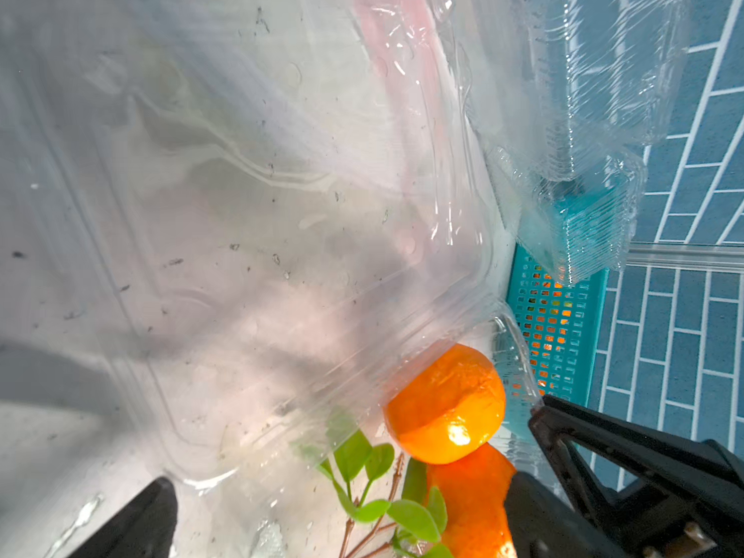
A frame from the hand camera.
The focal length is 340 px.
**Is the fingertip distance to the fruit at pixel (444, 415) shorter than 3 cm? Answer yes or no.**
no

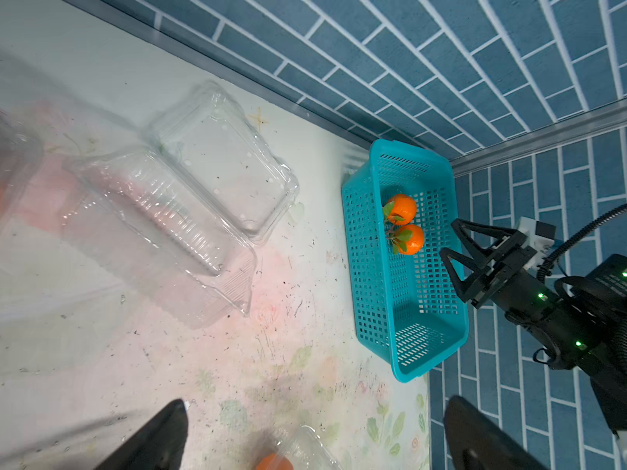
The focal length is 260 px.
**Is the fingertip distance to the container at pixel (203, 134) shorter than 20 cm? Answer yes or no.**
no

